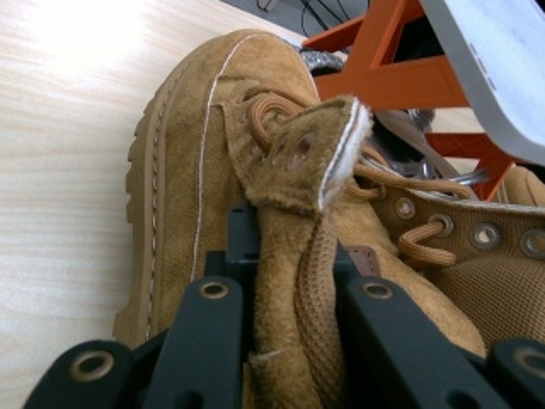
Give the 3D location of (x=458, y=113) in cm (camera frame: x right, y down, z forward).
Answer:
(30.9, -15.2, 64.2)

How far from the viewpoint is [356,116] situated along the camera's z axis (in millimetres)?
89

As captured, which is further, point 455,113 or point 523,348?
point 455,113

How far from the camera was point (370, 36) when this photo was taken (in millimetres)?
288

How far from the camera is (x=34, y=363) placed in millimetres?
182

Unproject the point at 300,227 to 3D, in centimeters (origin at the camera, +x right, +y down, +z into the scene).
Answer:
(0.6, 0.5, 8.4)

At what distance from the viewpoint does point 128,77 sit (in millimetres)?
295

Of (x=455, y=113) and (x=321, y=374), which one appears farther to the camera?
(x=455, y=113)

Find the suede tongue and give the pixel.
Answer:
[307, 162]

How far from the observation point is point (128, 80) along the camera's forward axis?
0.962 feet

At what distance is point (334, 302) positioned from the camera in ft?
0.253

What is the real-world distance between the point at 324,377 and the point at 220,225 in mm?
70

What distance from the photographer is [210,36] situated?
37.6 centimetres

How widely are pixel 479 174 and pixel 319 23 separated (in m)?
1.730

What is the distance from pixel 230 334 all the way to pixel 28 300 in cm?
18.6

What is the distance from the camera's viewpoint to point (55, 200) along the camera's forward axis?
0.728ft

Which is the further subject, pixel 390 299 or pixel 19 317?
pixel 19 317

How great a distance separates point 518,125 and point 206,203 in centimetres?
17.4
